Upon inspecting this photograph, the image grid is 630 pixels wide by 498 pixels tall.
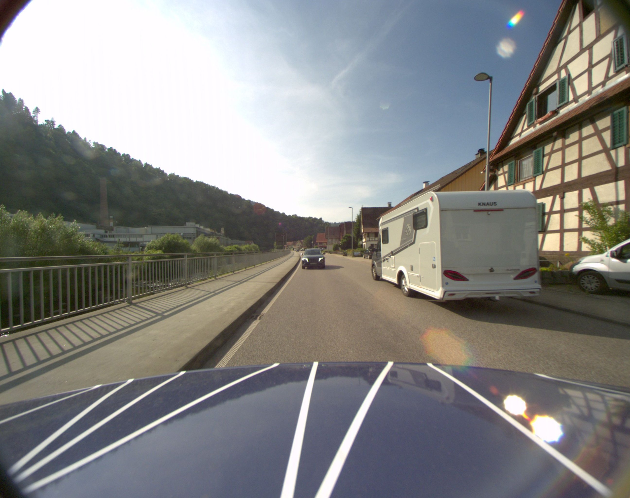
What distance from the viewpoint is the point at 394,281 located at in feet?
24.5

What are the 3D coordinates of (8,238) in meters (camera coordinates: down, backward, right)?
(-1.48, -24.76, -34.45)

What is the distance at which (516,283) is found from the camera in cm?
369

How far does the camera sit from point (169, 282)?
6.96 m

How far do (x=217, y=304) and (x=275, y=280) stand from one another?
187 inches

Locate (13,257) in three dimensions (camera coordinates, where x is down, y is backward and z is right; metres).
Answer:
(0.69, -24.31, -33.32)

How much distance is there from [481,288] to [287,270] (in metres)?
13.3

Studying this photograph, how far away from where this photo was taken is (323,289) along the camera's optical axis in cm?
950

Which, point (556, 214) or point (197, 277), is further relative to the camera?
point (197, 277)

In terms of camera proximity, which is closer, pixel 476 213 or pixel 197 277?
pixel 476 213

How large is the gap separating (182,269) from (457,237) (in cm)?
818

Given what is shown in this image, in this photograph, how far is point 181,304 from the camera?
612 cm

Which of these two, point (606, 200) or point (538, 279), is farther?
point (606, 200)

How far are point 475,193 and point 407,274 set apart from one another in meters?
3.13

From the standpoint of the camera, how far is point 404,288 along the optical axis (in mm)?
6602

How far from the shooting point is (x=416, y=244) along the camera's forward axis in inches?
228

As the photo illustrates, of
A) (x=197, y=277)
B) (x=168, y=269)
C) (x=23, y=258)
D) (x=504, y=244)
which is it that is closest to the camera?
(x=504, y=244)

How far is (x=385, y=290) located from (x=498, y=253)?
522 cm

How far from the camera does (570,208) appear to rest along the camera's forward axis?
12.3 ft

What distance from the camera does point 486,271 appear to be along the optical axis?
3.68 meters

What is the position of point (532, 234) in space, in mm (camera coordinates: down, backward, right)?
(-288, -3716, 3638)

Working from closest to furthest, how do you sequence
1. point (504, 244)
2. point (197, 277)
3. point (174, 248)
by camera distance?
point (504, 244) → point (197, 277) → point (174, 248)

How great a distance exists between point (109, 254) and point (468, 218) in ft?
174
